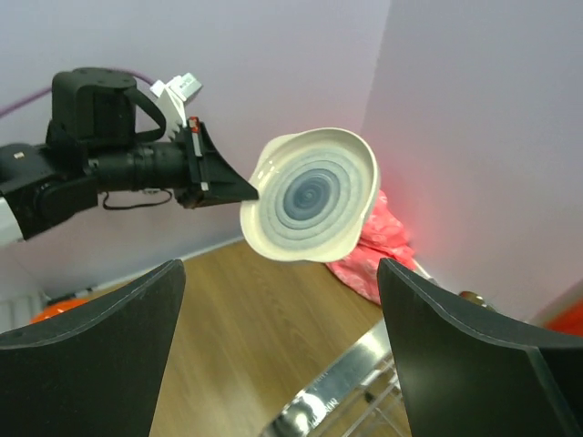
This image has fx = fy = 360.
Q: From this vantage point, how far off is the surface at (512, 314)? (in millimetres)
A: 663 mm
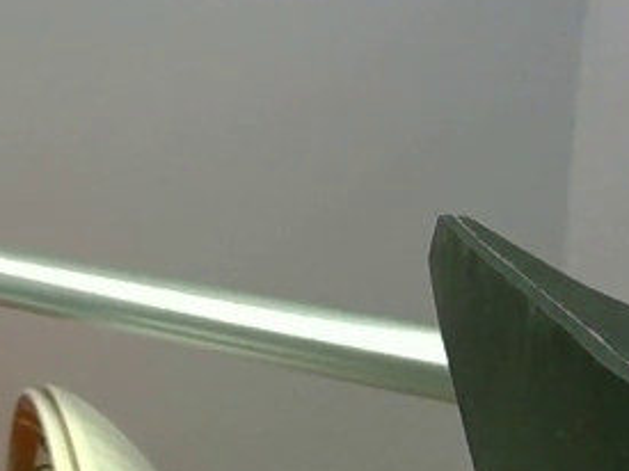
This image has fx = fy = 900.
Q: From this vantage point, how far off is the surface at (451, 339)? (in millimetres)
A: 145 mm
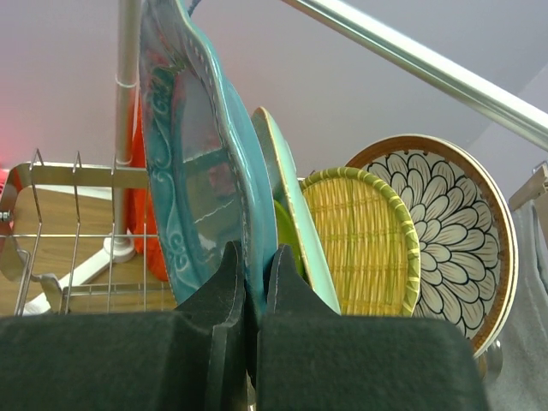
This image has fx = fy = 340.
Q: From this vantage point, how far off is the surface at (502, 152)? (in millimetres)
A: 646 mm
